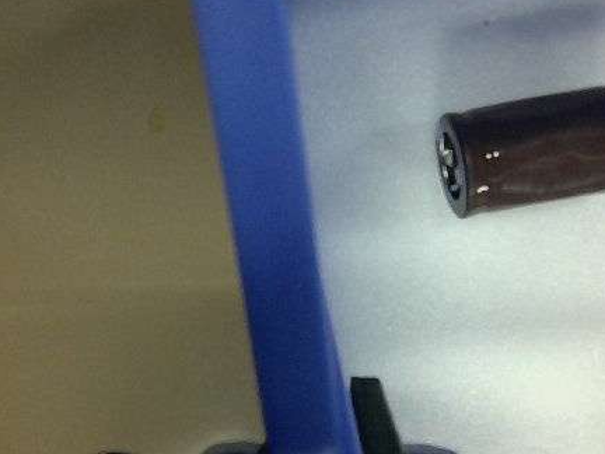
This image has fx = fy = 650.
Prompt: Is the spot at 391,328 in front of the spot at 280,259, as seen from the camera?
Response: No.

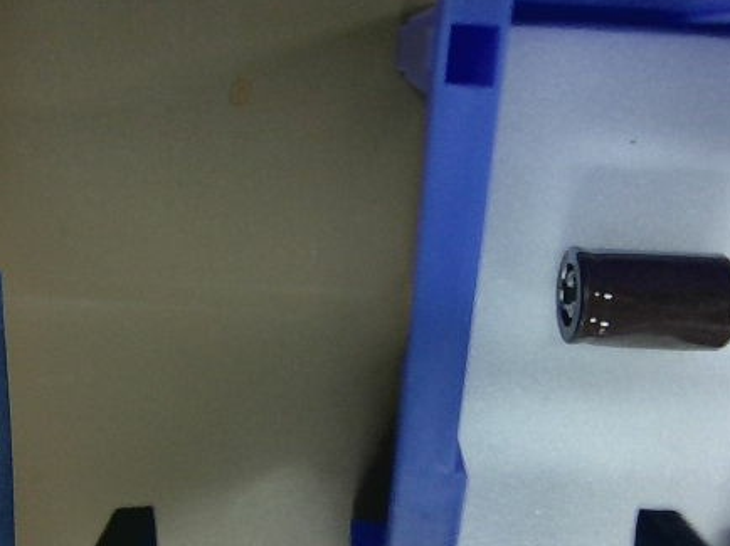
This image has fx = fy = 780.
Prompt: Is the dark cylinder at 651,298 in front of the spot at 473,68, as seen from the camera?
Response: No.

